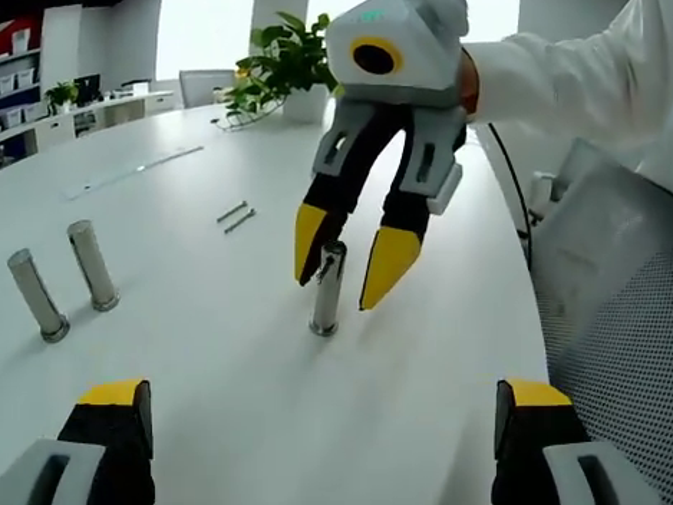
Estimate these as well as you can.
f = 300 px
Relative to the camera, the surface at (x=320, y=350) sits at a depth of 0.179 m.
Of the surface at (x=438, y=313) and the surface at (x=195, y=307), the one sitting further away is the surface at (x=438, y=313).
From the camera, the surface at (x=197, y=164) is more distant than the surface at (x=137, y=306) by 0.266 m.
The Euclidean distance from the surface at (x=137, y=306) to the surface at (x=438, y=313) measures 0.225 m.
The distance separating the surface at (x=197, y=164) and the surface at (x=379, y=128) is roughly 0.374 m.
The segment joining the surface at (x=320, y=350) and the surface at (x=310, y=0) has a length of 2.919 m.
